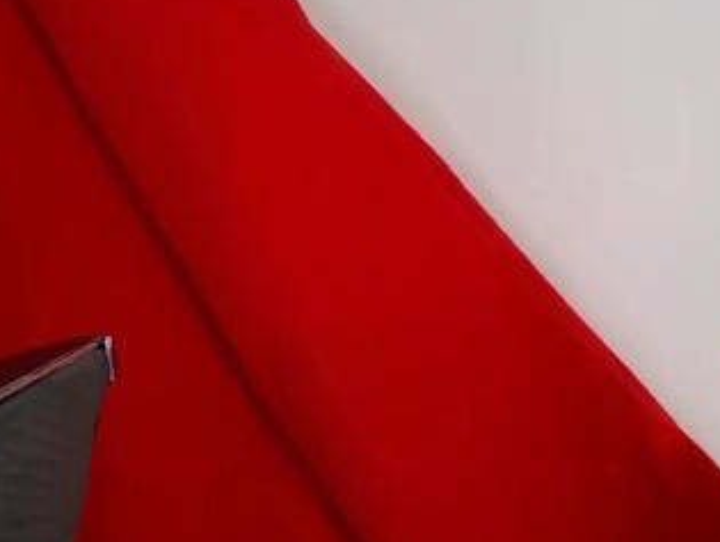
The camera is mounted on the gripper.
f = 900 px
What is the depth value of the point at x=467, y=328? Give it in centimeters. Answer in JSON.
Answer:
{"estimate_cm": 13.1}
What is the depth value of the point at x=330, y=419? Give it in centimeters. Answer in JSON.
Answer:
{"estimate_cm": 12.0}
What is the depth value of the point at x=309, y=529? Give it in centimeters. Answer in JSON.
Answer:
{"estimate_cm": 11.5}
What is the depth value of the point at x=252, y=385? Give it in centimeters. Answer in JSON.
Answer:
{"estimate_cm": 12.8}
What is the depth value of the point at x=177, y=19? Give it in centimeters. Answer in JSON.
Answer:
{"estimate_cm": 16.8}
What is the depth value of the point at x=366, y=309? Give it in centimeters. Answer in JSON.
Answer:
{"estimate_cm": 13.2}
